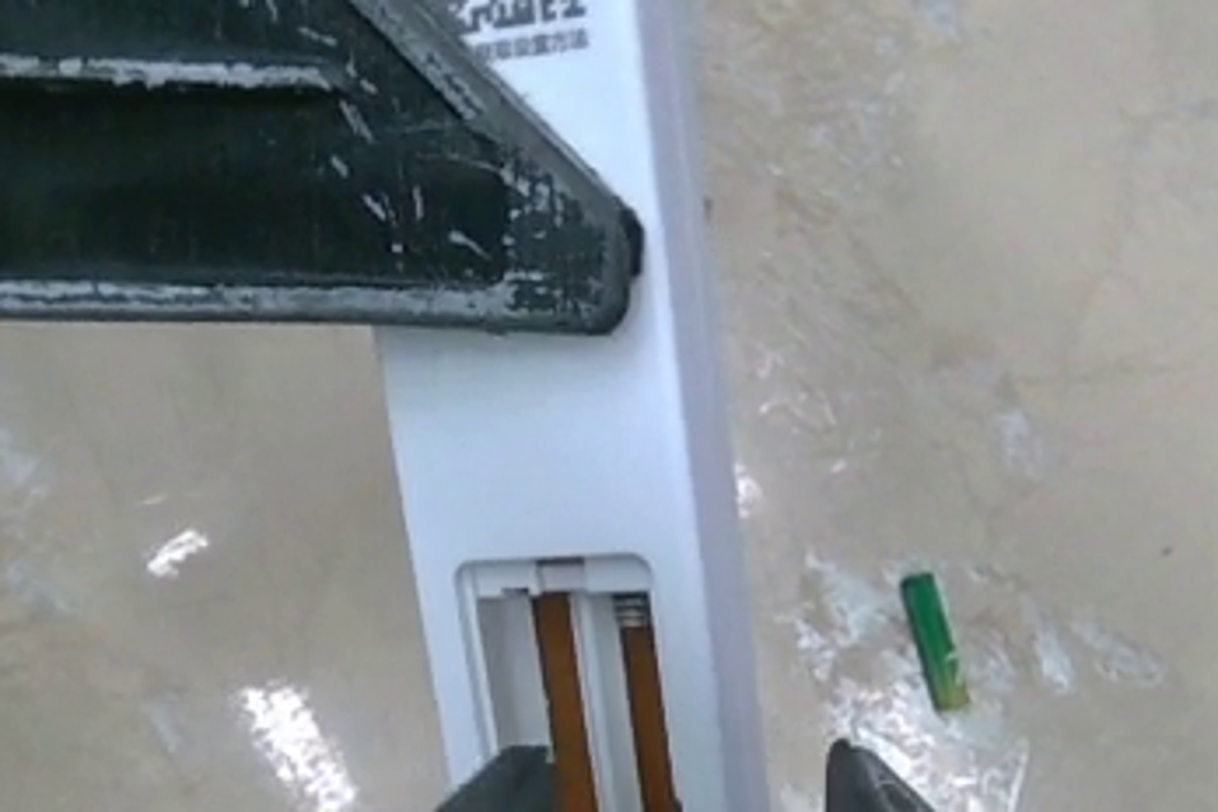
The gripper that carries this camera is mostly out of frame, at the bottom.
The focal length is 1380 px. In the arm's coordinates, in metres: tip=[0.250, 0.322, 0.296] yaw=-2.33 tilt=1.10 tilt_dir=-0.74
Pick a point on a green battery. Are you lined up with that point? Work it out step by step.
Green battery: pixel (922, 596)
Going straight down, the gripper lands at: (686, 780)
Offset right in the picture ≈ 0.059 m
Offset up in the picture ≈ 0.082 m
Picture right, in the arm's axes = (cos(yaw), sin(yaw)) = (cos(-2.33), sin(-2.33)) = (-0.688, -0.725)
Picture up, in the arm's axes = (-sin(yaw), cos(yaw)) = (0.725, -0.688)
Move = offset right × picture right + offset up × picture up = 0.059 × (-0.688, -0.725) + 0.082 × (0.725, -0.688) = (0.019, -0.099) m
Goal = tip + move = (0.250, 0.322) + (0.019, -0.099) = (0.269, 0.223) m
Length of the move = √(0.019² + (-0.099)²) = 0.101 m
Lined up (within 0.02 m)? 0.101 ≥ 0.02, so no
